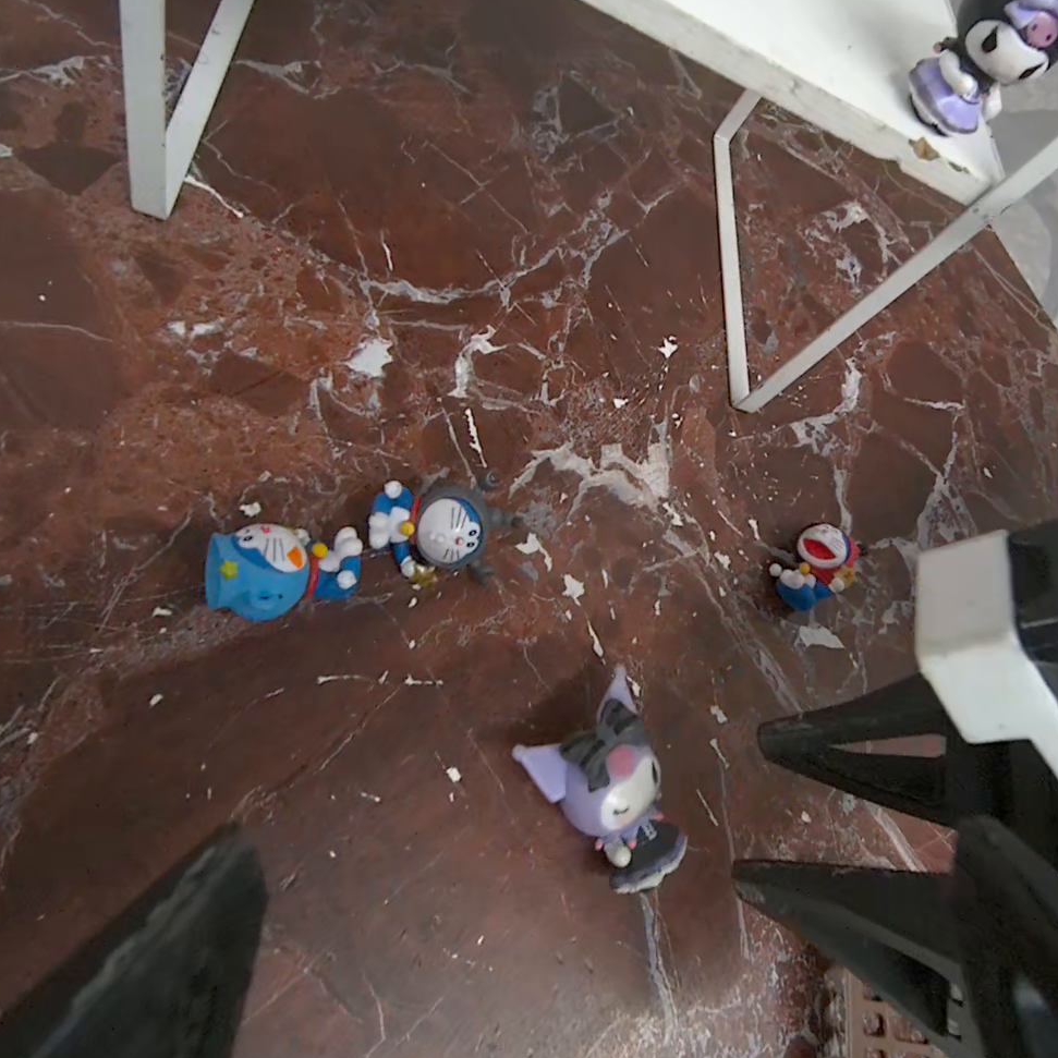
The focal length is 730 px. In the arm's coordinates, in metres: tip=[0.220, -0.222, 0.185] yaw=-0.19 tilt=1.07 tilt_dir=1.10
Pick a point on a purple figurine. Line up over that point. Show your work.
Purple figurine: at (598, 775)
Where the gripper would land: (340, 897)
Error right in the picture ≈ 0.072 m
Error up in the picture ≈ 0.033 m
Picture right, in the arm's axes = (cos(yaw), sin(yaw)) = (cos(-0.19), sin(-0.19)) = (0.982, -0.189)
Picture up, in the arm's axes = (-sin(yaw), cos(yaw)) = (0.189, 0.982)
Move = error right × picture right + error up × picture up = 0.072 × (0.982, -0.189) + 0.033 × (0.189, 0.982) = (0.077, 0.019) m
Target = tip + move = (0.220, -0.222) + (0.077, 0.019) = (0.297, -0.203) m
Distance to move = √(0.077² + 0.019²) = 0.079 m
Lined up before the move (within 0.02 m)? 0.079 ≥ 0.02, so no
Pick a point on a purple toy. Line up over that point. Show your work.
Purple toy: at (1034, 8)
Where the gripper would land: (340, 897)
Error right in the picture ≈ 0.127 m
Error up in the picture ≈ 0.217 m
Picture right, in the arm's axes = (cos(yaw), sin(yaw)) = (cos(-0.19), sin(-0.19)) = (0.982, -0.189)
Picture up, in the arm's axes = (-sin(yaw), cos(yaw)) = (0.189, 0.982)
Move = error right × picture right + error up × picture up = 0.127 × (0.982, -0.189) + 0.217 × (0.189, 0.982) = (0.166, 0.189) m
Target = tip + move = (0.220, -0.222) + (0.166, 0.189) = (0.386, -0.033) m
Distance to move = √(0.166² + 0.189²) = 0.252 m
Lined up before the move (within 0.02 m)? 0.252 ≥ 0.02, so no
